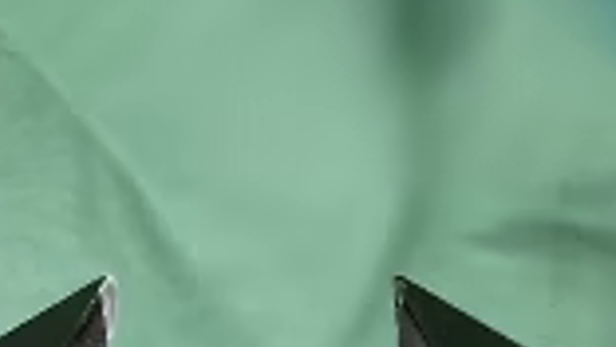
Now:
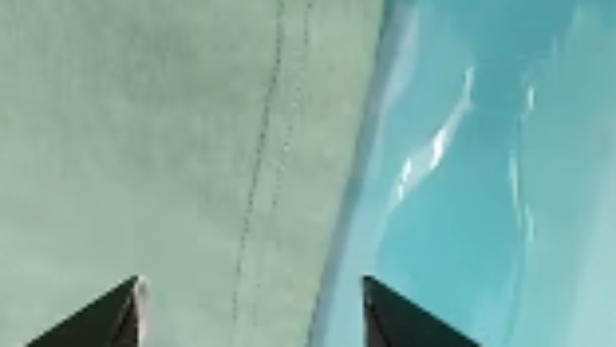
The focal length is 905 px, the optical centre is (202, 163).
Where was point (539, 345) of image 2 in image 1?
out of view
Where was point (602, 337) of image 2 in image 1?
out of view
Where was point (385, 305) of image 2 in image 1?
on the gripper
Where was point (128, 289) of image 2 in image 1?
on the gripper
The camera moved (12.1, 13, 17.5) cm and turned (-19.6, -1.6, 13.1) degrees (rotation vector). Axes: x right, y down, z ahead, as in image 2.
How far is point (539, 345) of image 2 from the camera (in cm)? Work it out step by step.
In image 1: out of view, so can't triangulate
Estimated depth ≈ 19.8 cm
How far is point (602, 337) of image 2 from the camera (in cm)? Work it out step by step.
In image 1: out of view, so can't triangulate
Estimated depth ≈ 19.3 cm
